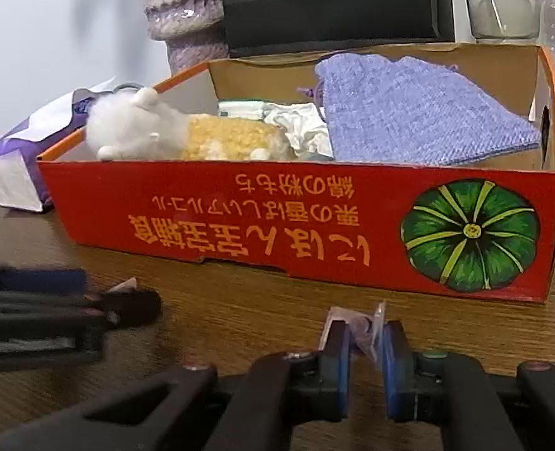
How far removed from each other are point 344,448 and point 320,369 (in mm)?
80

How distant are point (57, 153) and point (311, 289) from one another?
220mm

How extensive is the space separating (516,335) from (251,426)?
6.12 inches

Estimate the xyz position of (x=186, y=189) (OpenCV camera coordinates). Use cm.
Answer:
(-4.8, -1.8, 24.4)

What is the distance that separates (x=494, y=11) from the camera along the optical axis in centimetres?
43.5

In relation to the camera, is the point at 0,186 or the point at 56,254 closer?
the point at 56,254

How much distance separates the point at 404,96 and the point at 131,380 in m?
0.21

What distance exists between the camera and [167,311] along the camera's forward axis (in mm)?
252

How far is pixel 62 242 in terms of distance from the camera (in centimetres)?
35.4

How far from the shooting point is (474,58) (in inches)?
13.58

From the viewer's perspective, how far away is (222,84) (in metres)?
0.48

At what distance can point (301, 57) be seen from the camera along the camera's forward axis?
419 millimetres

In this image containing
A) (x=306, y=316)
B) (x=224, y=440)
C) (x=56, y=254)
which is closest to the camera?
(x=224, y=440)

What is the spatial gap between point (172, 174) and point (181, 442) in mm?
184

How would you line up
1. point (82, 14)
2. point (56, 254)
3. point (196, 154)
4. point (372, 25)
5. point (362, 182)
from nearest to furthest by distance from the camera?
point (362, 182)
point (196, 154)
point (56, 254)
point (372, 25)
point (82, 14)

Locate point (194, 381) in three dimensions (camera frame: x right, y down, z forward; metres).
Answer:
(-0.017, 0.029, 0.085)

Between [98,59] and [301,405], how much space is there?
93.1cm

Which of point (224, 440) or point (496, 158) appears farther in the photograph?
point (496, 158)

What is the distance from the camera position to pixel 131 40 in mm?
789

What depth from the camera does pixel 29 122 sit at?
0.44 meters

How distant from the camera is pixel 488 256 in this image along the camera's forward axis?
0.19 meters

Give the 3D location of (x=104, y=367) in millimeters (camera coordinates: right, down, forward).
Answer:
(-92, 72, 224)

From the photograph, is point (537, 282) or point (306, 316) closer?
point (537, 282)
